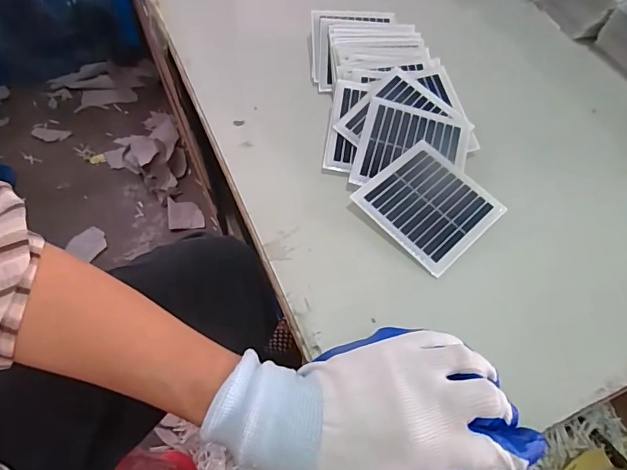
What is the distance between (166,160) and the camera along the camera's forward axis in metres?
1.414

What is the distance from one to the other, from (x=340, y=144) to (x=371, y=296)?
14.8cm

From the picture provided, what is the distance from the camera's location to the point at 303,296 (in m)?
0.329

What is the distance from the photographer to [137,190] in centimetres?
137.8

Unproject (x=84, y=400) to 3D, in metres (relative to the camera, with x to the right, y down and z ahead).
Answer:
(-0.198, 0.143, 0.385)

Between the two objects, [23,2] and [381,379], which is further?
[23,2]

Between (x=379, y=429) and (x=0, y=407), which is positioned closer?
(x=379, y=429)

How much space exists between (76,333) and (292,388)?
0.407 feet

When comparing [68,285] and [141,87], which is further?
[141,87]

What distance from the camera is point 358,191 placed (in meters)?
0.372

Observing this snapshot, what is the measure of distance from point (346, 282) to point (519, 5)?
21.65 inches

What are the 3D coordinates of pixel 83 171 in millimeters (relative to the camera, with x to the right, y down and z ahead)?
(-736, -205, 1431)

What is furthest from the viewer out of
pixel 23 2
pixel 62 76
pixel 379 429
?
pixel 62 76

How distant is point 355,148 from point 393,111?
0.176 ft

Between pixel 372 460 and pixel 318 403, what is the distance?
0.040 meters

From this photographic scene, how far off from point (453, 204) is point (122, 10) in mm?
1639

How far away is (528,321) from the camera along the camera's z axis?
1.801ft

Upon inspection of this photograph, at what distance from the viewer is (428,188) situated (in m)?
0.380

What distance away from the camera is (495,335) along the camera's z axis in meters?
0.570

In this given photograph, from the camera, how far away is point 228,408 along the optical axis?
24.0 cm

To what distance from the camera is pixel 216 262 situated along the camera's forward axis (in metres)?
0.403

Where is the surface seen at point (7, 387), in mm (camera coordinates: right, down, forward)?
(-244, 122, 357)

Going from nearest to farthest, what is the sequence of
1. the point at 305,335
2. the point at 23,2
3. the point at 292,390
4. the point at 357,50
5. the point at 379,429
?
1. the point at 379,429
2. the point at 292,390
3. the point at 305,335
4. the point at 357,50
5. the point at 23,2
